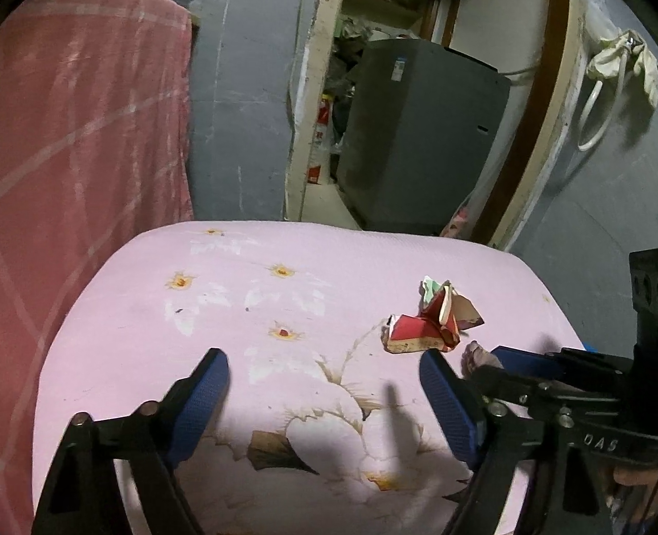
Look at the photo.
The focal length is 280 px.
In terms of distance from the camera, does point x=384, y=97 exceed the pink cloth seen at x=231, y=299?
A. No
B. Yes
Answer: B
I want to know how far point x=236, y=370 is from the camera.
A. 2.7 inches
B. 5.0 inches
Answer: B
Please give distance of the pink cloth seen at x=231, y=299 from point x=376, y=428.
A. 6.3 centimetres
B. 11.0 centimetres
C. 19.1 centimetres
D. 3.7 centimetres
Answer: B
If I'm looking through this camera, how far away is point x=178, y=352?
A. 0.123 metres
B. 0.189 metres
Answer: A
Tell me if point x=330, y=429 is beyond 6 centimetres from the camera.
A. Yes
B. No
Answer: A
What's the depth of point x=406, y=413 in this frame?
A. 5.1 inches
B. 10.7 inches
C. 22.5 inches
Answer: A
